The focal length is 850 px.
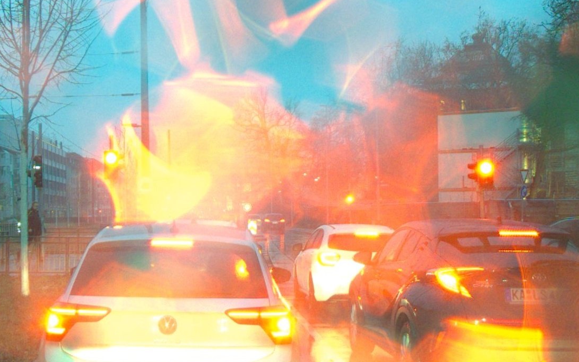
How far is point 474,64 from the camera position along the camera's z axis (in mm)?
6966

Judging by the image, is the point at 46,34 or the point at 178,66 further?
the point at 178,66

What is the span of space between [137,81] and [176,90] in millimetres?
1472

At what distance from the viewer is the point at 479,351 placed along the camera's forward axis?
6.76 metres

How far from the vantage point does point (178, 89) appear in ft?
104

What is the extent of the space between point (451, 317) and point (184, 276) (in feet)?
8.48

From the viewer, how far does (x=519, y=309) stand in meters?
6.74

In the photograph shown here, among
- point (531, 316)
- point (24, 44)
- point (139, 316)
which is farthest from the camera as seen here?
point (24, 44)

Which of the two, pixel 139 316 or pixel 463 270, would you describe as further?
pixel 463 270

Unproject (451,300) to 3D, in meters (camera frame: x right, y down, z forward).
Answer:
(1.29, 0.92, 6.90)

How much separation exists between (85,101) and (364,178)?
19.4m

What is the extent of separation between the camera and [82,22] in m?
14.0

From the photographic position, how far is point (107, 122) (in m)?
31.2

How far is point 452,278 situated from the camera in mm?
6882

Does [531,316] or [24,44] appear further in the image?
[24,44]

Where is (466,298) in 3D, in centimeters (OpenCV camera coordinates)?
(141, 89, 687)

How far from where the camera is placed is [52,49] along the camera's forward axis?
14176 mm

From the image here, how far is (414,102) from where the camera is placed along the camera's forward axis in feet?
265

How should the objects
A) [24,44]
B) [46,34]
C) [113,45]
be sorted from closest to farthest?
[24,44] < [46,34] < [113,45]

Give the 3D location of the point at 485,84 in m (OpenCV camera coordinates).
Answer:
(1.52, -0.72, 6.83)

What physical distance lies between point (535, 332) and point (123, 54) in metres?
26.7

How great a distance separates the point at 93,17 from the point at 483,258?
9.28 meters

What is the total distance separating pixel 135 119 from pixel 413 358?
25601 millimetres
